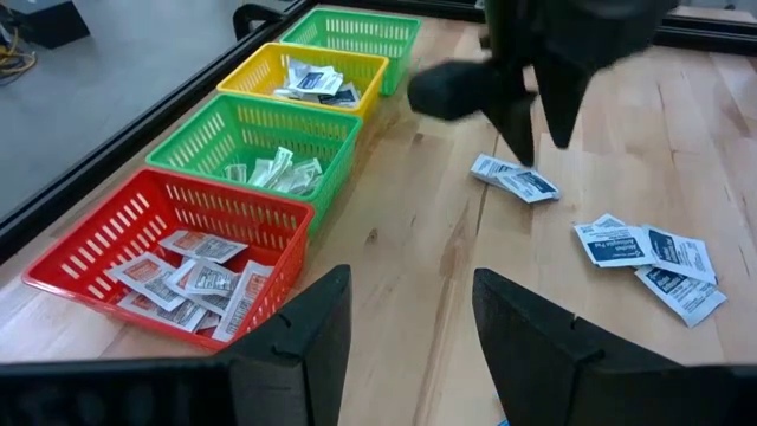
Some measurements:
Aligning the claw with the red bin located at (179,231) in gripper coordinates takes 18.4 cm to the left and 6.5 cm down.
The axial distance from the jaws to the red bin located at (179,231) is 20.8 cm.
